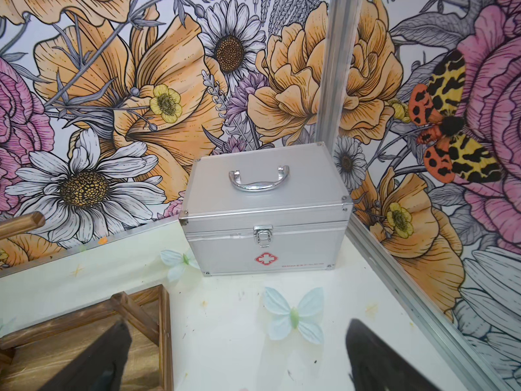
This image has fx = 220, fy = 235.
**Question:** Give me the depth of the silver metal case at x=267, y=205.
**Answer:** 31.6 cm

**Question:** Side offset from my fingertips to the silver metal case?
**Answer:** 4.2 cm right

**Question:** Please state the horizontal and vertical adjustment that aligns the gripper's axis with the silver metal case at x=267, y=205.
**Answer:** 4.2 cm right and 5.5 cm down

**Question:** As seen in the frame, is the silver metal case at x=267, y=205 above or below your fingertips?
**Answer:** above

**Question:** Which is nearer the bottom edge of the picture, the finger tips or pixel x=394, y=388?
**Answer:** pixel x=394, y=388

